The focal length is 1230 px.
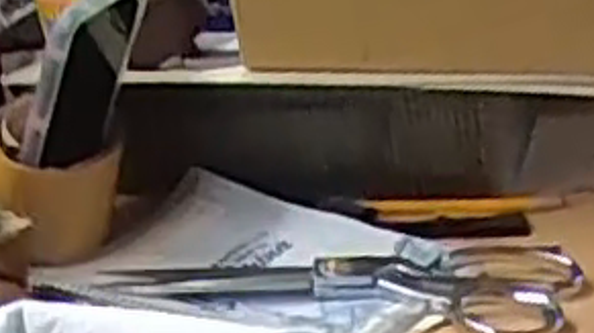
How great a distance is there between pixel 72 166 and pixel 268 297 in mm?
126

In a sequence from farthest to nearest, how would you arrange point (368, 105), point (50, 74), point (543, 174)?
point (543, 174), point (368, 105), point (50, 74)

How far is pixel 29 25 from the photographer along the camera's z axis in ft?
2.693

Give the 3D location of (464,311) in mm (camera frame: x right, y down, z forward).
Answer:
(82, 71, 605)

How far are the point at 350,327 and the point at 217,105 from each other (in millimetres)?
166

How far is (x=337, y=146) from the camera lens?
2.411ft

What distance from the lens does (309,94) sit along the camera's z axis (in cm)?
69.7

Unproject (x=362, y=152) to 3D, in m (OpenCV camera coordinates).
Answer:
(0.039, -0.009, 0.741)

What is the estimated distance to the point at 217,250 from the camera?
27.34 inches

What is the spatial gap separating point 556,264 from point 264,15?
20.2 centimetres

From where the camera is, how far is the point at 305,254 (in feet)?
2.134

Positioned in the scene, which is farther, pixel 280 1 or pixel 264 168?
pixel 264 168

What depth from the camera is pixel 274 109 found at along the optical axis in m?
0.703

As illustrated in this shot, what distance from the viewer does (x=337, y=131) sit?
2.373 feet

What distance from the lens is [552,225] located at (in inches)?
27.56

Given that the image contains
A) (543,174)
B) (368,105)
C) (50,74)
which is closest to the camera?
(50,74)

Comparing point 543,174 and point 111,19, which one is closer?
point 111,19

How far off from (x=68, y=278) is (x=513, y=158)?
0.286 m

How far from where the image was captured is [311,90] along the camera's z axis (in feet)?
2.270

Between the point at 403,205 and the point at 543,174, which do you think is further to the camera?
the point at 543,174

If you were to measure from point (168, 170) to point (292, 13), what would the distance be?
137 millimetres

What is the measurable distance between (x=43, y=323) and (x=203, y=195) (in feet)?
1.081

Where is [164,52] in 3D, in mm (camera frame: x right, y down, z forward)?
(-77, -66, 713)
